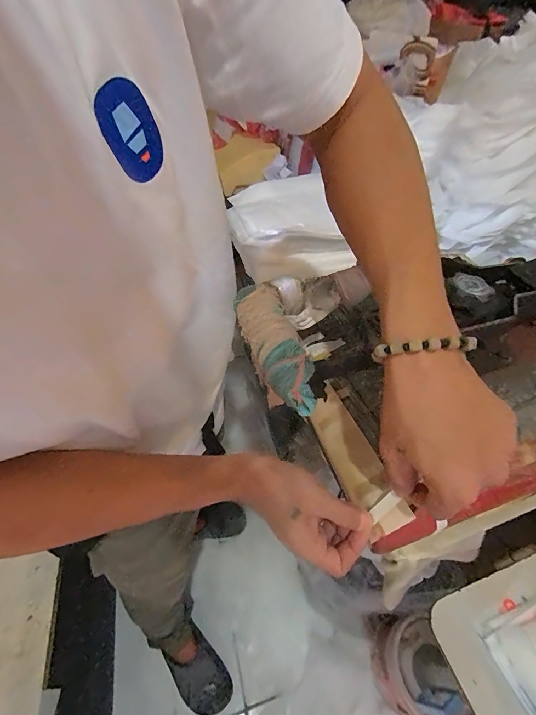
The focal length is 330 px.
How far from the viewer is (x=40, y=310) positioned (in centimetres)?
20.3

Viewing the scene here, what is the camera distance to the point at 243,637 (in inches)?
37.54

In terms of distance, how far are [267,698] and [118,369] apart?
105.1 centimetres

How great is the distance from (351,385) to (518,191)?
64.3 cm

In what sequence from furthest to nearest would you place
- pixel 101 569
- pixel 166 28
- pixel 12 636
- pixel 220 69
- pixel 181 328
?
pixel 12 636 → pixel 101 569 → pixel 181 328 → pixel 220 69 → pixel 166 28

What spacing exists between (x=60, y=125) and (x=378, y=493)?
0.368 m

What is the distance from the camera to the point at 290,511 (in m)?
0.298

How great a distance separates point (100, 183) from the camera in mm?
190

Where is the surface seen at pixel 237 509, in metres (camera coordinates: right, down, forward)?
(-0.111, 0.542, 1.195)

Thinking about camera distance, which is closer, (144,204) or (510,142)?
(144,204)

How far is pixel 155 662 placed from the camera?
102.0 centimetres

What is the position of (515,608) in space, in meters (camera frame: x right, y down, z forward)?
(0.293, 0.296, 0.394)

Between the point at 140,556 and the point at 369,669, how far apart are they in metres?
0.786

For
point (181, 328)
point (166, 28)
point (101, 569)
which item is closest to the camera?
point (166, 28)

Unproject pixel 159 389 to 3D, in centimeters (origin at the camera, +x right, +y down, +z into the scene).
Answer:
(-11.1, 3.3, 34.2)

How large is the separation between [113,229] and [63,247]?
0.034 meters

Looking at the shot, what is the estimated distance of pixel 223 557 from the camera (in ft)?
3.587

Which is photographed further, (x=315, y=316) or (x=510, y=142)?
(x=510, y=142)

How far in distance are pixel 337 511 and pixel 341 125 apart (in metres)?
0.333

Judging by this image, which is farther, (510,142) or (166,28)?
(510,142)

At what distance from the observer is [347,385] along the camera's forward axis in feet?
1.354

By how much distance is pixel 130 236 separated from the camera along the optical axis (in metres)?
0.228

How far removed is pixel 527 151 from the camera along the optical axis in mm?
633
